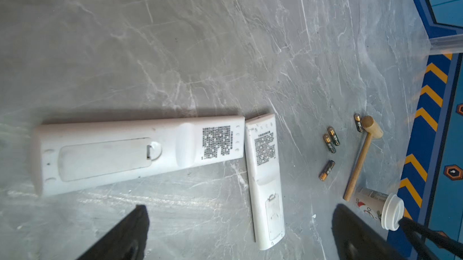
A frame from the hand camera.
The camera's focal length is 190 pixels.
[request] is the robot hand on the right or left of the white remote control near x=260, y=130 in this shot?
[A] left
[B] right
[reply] [A] left
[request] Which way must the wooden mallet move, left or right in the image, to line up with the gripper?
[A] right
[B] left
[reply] [B] left
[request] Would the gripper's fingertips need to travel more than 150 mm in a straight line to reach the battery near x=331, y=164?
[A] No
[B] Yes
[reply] [B] Yes
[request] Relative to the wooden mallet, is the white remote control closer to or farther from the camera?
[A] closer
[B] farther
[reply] [A] closer
